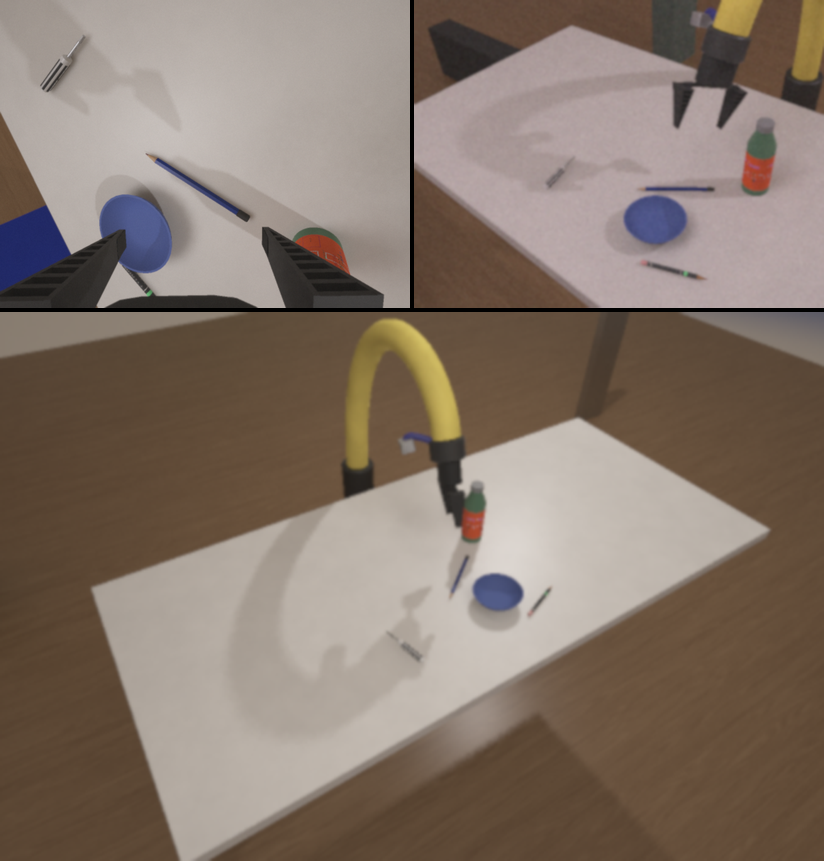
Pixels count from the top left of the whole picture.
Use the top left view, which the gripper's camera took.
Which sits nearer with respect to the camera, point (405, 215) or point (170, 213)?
point (405, 215)

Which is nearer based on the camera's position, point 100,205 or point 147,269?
point 147,269

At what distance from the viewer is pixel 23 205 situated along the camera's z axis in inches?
75.13

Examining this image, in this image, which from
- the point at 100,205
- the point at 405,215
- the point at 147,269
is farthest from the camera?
the point at 100,205

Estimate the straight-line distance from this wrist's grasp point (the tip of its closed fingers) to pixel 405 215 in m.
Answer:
0.205

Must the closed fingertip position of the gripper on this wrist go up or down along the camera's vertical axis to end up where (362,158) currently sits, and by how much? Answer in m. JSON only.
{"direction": "up", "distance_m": 0.052}

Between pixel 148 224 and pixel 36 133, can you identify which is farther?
pixel 36 133

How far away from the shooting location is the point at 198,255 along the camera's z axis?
0.322 m

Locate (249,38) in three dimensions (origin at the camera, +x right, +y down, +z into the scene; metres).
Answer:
(0.045, -0.114, 0.244)

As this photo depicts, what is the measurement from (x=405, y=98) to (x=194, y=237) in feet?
0.867

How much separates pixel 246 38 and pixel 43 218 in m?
1.500

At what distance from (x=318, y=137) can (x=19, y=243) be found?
1469 millimetres

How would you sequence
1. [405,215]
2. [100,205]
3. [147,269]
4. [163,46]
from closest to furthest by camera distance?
1. [405,215]
2. [163,46]
3. [147,269]
4. [100,205]

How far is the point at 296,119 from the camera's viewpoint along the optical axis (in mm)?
246

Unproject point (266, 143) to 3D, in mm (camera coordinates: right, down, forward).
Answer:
(65, -11, 261)

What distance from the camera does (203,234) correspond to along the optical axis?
0.313m

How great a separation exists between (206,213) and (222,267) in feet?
0.246

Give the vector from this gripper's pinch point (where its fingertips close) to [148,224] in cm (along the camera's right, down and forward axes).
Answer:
(-7.0, 4.0, 16.9)

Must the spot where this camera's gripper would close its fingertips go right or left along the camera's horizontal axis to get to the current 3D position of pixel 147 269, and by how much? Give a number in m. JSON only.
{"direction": "left", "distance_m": 0.068}

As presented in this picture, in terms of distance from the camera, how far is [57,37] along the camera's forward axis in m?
0.326

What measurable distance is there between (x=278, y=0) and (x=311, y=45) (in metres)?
0.051

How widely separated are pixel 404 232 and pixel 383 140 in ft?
0.301

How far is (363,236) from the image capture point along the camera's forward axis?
247 millimetres

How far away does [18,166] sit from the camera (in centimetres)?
182.7

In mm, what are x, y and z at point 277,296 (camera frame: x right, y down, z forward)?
(86, 171, 296)

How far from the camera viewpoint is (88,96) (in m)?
0.329

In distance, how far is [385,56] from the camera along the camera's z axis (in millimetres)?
210
